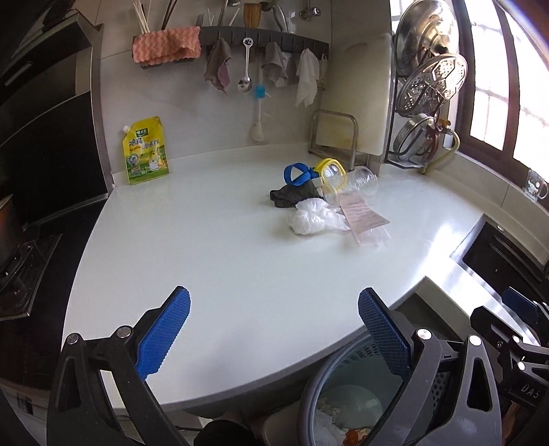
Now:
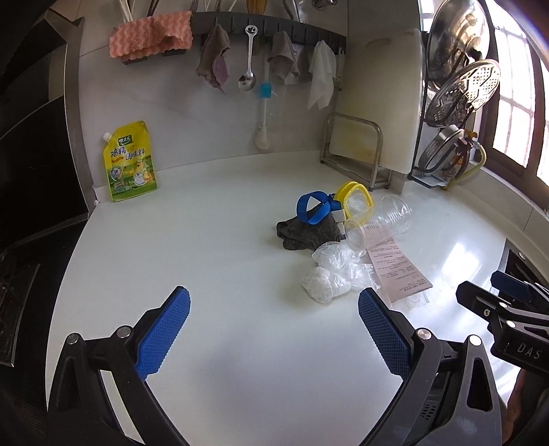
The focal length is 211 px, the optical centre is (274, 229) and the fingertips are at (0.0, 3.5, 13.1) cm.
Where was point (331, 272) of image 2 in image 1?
[309, 212]
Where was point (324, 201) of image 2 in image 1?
[305, 171]
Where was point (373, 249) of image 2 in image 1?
[346, 207]
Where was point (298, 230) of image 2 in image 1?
[285, 192]
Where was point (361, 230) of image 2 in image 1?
[336, 193]
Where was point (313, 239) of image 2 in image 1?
[297, 198]
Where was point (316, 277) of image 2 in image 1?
[297, 215]
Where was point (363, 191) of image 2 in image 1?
[337, 165]
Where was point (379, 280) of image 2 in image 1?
[349, 224]
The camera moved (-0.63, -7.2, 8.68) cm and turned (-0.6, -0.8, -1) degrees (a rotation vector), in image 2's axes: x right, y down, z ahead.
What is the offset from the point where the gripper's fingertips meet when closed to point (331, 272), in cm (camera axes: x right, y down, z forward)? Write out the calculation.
In image 1: (309, 212)
Lens distortion: small
Without the rotation = (309, 212) rotated by (0.6, 0.8, 1) degrees = (312, 210)
Shift in y = 210 - 272 = -62 px
Pixels from centre = 210 - 229 = -19 px
Depth = (focal length × move down - pixels from centre × move ahead) / shift = (211 × (-7.2) - (-19) × 8.68) / (-62) = (-1519.2 - (-164.92)) / (-62) = -1354.28 / (-62) = 21.8 cm
Right of the camera ≈ 6.2 cm
Down from the camera ≈ 4.7 cm
From the fingertips = (right, down, depth) - fingertips = (6.2, 4.7, 21.8) - (0.0, 3.5, 13.1) = (6.2, 1.2, 8.7) cm
If I closed now, would that point be between the fingertips? no
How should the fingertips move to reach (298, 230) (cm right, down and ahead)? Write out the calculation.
In image 1: (285, 192)
Lens distortion: small
Without the rotation = (285, 192) rotated by (0.6, 0.8, 1) degrees = (289, 190)
Shift in y = 190 - 230 = -40 px
Pixels from centre = 190 - 229 = -39 px
Depth = (focal length × move down - pixels from centre × move ahead) / shift = (211 × (-7.2) - (-39) × 8.68) / (-40) = (-1519.2 - (-338.52)) / (-40) = -1180.68 / (-40) = 29.5 cm
Right of the camera ≈ 3.2 cm
Down from the camera ≈ 0.2 cm
From the fingertips = (right, down, depth) - fingertips = (3.2, 0.2, 29.5) - (0.0, 3.5, 13.1) = (3.2, -3.3, 16.4) cm
If I closed now, would that point be between the fingertips? no
